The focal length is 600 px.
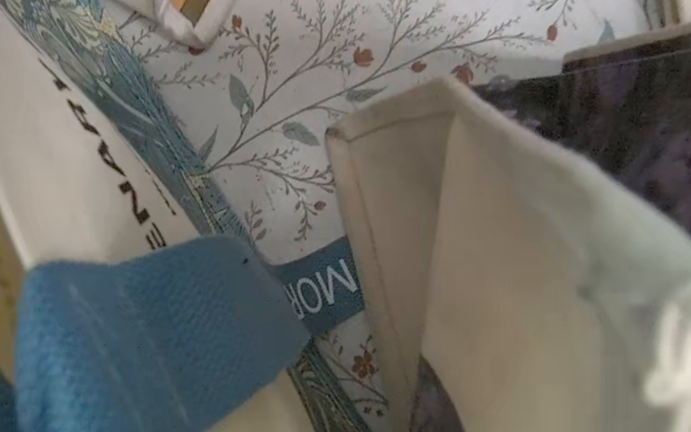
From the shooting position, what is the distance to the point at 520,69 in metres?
0.36

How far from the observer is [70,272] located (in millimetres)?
88

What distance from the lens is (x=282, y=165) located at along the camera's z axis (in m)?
0.35

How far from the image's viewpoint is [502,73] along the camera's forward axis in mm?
361

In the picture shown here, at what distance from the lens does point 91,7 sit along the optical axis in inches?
13.24

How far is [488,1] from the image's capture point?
1.205 ft

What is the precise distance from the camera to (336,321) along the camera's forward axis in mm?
336

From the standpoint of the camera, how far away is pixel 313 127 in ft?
1.16

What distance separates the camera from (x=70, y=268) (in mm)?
88
